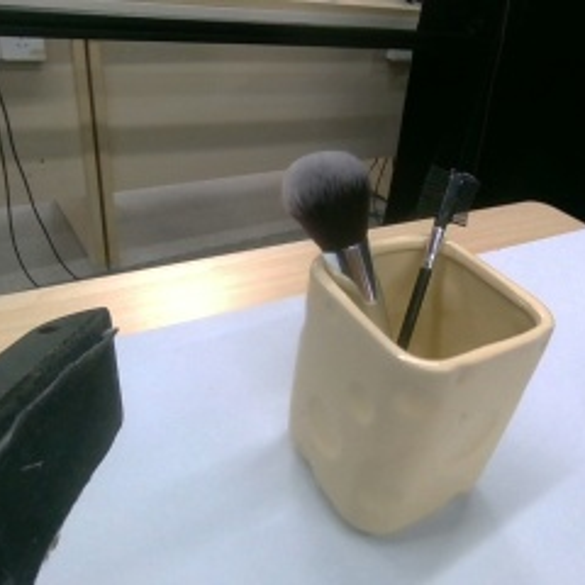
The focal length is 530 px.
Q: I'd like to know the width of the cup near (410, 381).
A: about 0.099 m
